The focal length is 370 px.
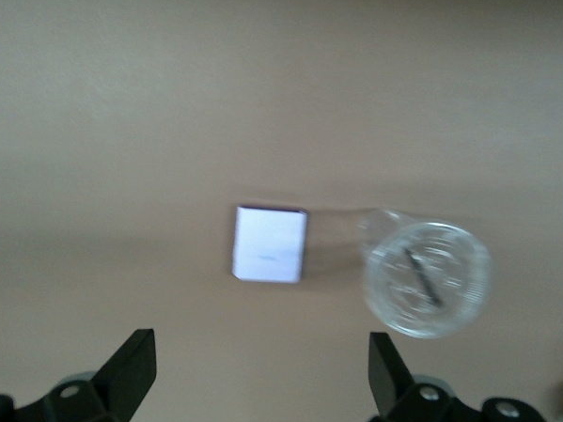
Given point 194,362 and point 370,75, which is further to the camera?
point 194,362

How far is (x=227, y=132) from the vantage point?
1.332 feet

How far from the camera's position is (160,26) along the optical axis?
1.255 ft

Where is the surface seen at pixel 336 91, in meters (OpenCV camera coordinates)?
(0.061, -0.131, 0.397)

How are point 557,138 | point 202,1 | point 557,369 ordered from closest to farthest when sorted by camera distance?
point 202,1
point 557,138
point 557,369

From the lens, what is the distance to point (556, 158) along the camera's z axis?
0.412 meters

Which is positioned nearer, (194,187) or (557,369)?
(194,187)

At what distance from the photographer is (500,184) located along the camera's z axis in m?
0.418

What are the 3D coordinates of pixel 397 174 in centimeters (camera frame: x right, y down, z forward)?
(13.3, -4.2, 41.6)

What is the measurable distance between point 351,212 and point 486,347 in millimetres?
256

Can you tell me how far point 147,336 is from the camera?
14.5 cm

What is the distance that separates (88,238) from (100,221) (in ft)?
0.083

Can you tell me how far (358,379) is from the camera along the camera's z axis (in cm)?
47.1

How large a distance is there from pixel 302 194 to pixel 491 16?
280 mm

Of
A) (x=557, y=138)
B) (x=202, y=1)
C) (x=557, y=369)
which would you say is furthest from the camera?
(x=557, y=369)

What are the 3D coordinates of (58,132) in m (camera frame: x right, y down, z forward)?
(-0.247, -0.087, 0.405)

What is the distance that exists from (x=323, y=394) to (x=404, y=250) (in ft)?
0.924

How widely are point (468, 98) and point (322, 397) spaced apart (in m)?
0.410

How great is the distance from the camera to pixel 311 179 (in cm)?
41.8

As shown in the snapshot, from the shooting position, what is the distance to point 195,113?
0.401m

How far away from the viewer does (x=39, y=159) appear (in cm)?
41.1

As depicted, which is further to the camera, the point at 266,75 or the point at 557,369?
the point at 557,369

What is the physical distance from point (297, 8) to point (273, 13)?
0.026m
